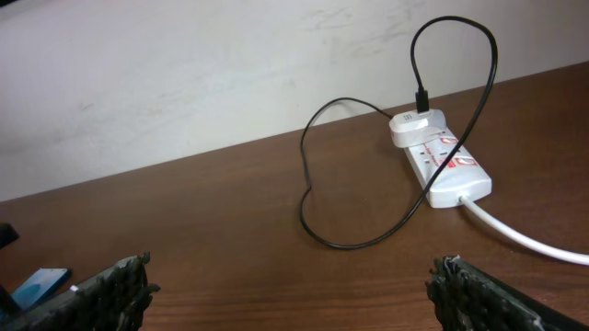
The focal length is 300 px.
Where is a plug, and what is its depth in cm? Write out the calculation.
Position in the image: (416, 127)
Endpoints: (391, 133), (444, 120)
Size in pixels = √((444 − 391)² + (133 − 120)²) = 55 px
Physical size ≈ 6.8 cm
Distance from the camera = focal length × physical size ÷ size in pixels = 300 × 6.8 ÷ 55 = 37.1 cm
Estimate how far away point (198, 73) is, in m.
0.58
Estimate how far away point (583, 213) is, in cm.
26.5
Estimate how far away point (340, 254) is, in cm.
31.0
